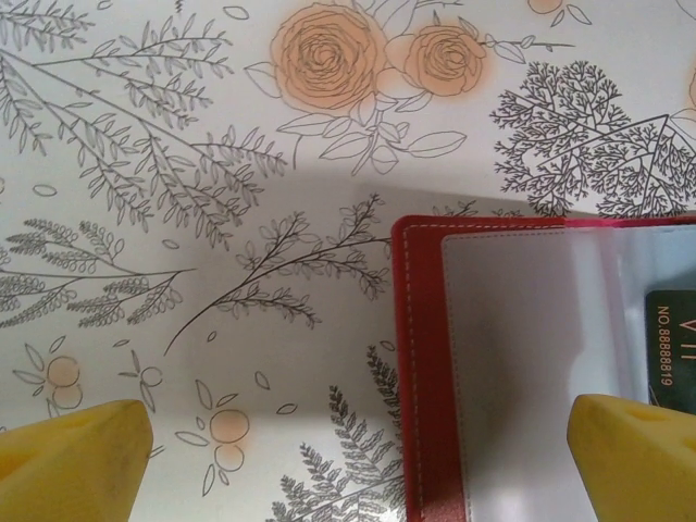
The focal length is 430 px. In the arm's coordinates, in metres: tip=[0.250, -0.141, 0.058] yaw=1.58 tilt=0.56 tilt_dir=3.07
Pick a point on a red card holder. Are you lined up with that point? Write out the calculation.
Red card holder: pixel (438, 497)
Spot straight below the gripper: (352, 380)
Gap right in the image: about 0.024 m
Gap up in the image: about -0.031 m
Image right, in the arm's axes = (cos(yaw), sin(yaw)) = (cos(1.58), sin(1.58)) = (-0.009, 1.000)
Image up, in the arm's axes = (-sin(yaw), cos(yaw)) = (-1.000, -0.009)
Move = gap right * image right + gap up * image up = 0.024 * (-0.009, 1.000) + (-0.031) * (-1.000, -0.009) = (0.031, 0.024) m
New position = tip + move = (0.250, -0.141) + (0.031, 0.024) = (0.281, -0.117) m
Length of the move = sqrt(0.031^2 + 0.024^2) = 0.039 m
Lined up (within 0.02 m)? 0.039 >= 0.02, so no
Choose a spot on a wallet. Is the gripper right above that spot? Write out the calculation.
Wallet: pixel (520, 310)
Spot straight below the gripper: (352, 380)
Gap right in the image: about 0.050 m
Gap up in the image: about 0.022 m
Image right, in the arm's axes = (cos(yaw), sin(yaw)) = (cos(1.58), sin(1.58)) = (-0.009, 1.000)
Image up, in the arm's axes = (-sin(yaw), cos(yaw)) = (-1.000, -0.009)
Move = gap right * image right + gap up * image up = 0.050 * (-0.009, 1.000) + 0.022 * (-1.000, -0.009) = (-0.022, 0.050) m
New position = tip + move = (0.250, -0.141) + (-0.022, 0.050) = (0.228, -0.091) m
Length of the move = sqrt((-0.022)^2 + 0.050^2) = 0.055 m
Lined up (within 0.02 m)? 0.055 >= 0.02, so no
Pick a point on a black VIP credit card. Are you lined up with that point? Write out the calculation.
Black VIP credit card: pixel (670, 309)
Spot straight below the gripper: (352, 380)
Gap right in the image: about 0.098 m
Gap up in the image: about 0.021 m
Image right, in the arm's axes = (cos(yaw), sin(yaw)) = (cos(1.58), sin(1.58)) = (-0.009, 1.000)
Image up, in the arm's axes = (-sin(yaw), cos(yaw)) = (-1.000, -0.009)
Move = gap right * image right + gap up * image up = 0.098 * (-0.009, 1.000) + 0.021 * (-1.000, -0.009) = (-0.022, 0.098) m
New position = tip + move = (0.250, -0.141) + (-0.022, 0.098) = (0.228, -0.043) m
Length of the move = sqrt((-0.022)^2 + 0.098^2) = 0.100 m
Lined up (within 0.02 m)? 0.100 >= 0.02, so no
